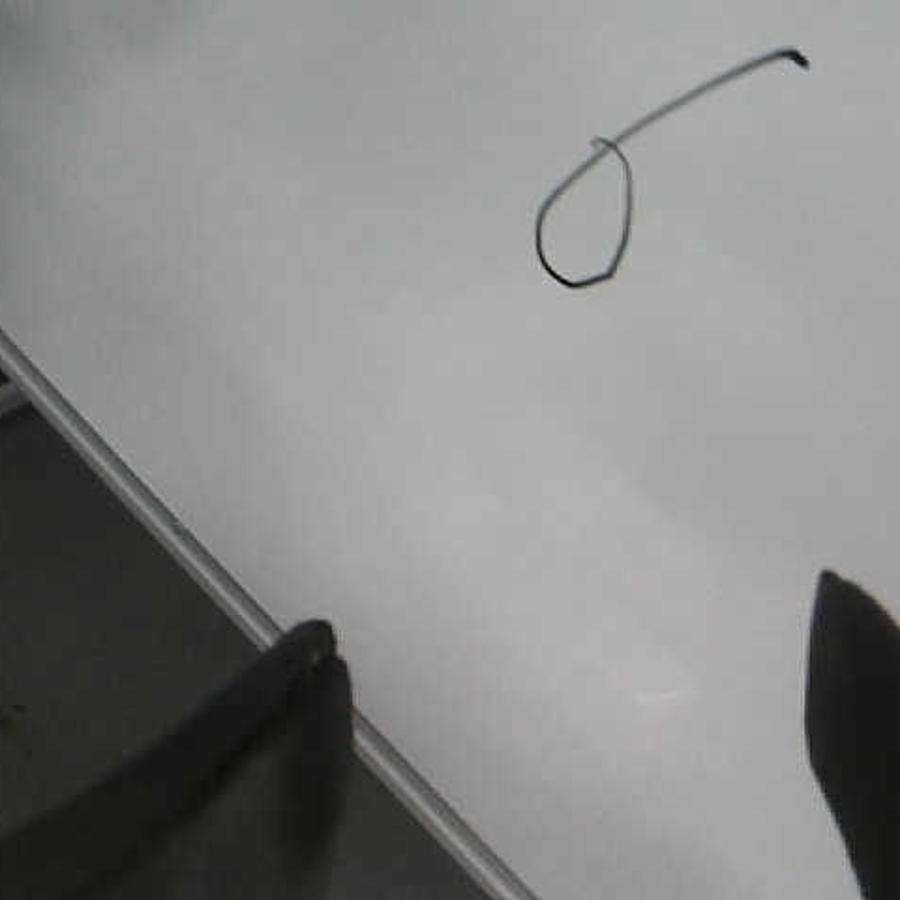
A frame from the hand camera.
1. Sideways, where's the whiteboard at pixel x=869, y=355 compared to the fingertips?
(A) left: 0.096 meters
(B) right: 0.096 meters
(B) right: 0.096 meters
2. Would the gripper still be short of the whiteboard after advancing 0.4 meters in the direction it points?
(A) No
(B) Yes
(A) No
